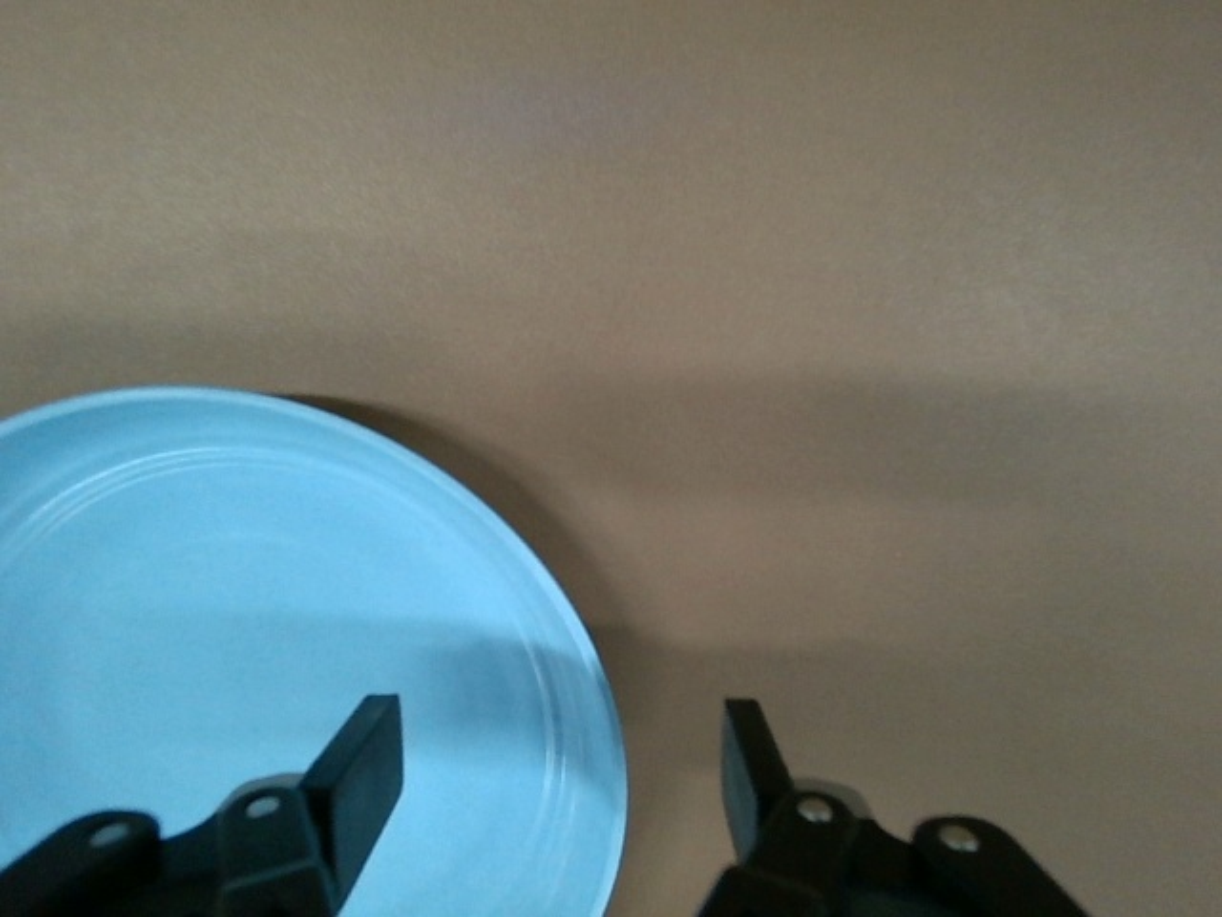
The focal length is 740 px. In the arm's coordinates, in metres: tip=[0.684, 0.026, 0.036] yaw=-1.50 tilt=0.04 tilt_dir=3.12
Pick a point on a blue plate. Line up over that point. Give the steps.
Blue plate: pixel (231, 564)
Where the gripper would land: (571, 689)
Gap right in the image ≈ -0.087 m
Gap up in the image ≈ 0.030 m
Image right, in the arm's axes = (cos(yaw), sin(yaw)) = (cos(-1.50), sin(-1.50)) = (0.071, -0.997)
Image up, in the arm's axes = (-sin(yaw), cos(yaw)) = (0.997, 0.071)
Move = gap right × image right + gap up × image up = -0.087 × (0.071, -0.997) + 0.030 × (0.997, 0.071) = (0.024, 0.089) m
Goal = tip + move = (0.684, 0.026) + (0.024, 0.089) = (0.708, 0.115) m
Distance to move = √(0.024² + 0.089²) = 0.092 m
Already lined up (within 0.02 m)? 0.092 ≥ 0.02, so no
